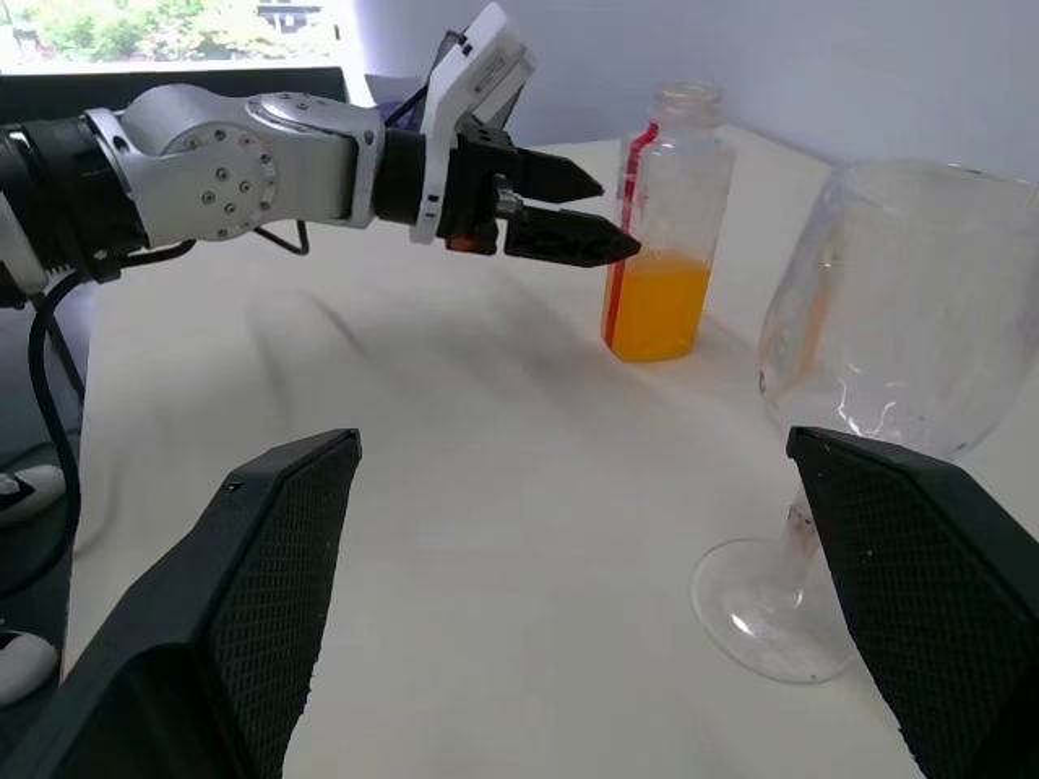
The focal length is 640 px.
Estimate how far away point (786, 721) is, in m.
0.21
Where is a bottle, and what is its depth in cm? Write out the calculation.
Position in the image: (676, 169)
Edges: (638, 361), (694, 84)
Size in pixels = √((694 - 638)² + (361 - 84)²) = 283 px
Physical size ≈ 15.2 cm
Distance from the camera = focal length × physical size / size in pixels = 640 × 15.2 / 283 = 34.4 cm
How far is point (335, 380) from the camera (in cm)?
36.4
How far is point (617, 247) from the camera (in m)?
0.34
